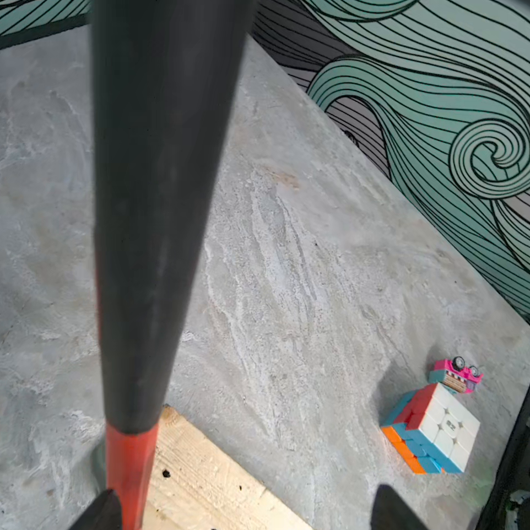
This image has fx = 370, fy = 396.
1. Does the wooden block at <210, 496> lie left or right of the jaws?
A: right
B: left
B
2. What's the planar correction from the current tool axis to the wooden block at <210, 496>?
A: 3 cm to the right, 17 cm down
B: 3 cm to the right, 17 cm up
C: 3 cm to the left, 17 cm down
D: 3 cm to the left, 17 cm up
C
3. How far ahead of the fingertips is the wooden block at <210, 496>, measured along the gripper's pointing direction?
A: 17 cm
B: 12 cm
B
